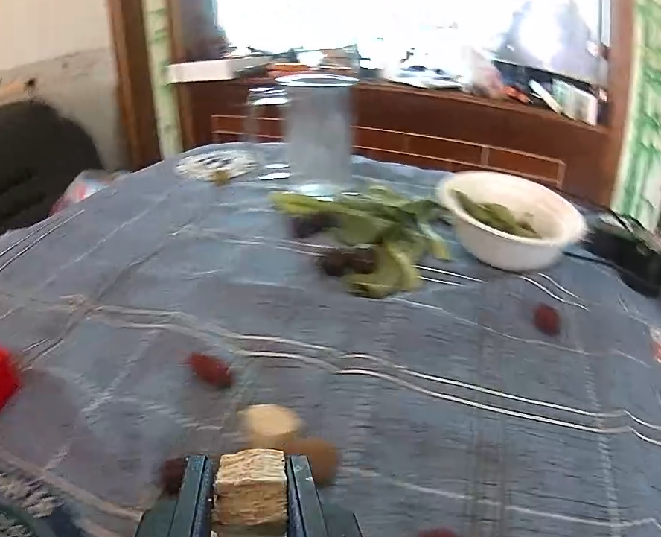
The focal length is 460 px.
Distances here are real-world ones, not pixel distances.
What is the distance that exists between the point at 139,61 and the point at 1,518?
5.128ft

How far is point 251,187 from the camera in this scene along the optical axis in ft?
1.873

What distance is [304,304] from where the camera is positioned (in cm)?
34.2

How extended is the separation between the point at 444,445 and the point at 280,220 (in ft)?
1.038

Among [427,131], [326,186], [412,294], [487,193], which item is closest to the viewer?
[412,294]

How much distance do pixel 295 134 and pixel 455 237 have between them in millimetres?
201

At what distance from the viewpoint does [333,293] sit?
0.355 metres

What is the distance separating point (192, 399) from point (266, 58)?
1.226 metres

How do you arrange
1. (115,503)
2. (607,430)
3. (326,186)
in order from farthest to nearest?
1. (326,186)
2. (607,430)
3. (115,503)

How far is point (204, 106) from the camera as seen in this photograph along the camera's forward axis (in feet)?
4.194

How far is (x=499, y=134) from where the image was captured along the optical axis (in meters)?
1.016

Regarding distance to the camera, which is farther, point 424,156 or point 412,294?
point 424,156

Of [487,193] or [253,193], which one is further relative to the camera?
[253,193]

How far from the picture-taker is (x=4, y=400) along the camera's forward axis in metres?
0.229

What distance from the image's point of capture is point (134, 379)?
260 mm

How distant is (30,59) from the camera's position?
1189 mm

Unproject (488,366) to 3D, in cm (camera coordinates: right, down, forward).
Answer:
(10.8, 6.2, 29.2)

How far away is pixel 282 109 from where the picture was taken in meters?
0.486

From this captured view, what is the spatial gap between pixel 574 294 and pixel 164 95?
4.870 feet

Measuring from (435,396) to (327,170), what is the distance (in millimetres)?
309

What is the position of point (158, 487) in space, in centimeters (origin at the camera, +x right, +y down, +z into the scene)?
(-8.1, 10.5, 19.2)

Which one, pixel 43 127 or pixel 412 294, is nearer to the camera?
pixel 412 294

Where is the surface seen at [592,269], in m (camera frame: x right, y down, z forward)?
(0.279, -0.011, 0.431)
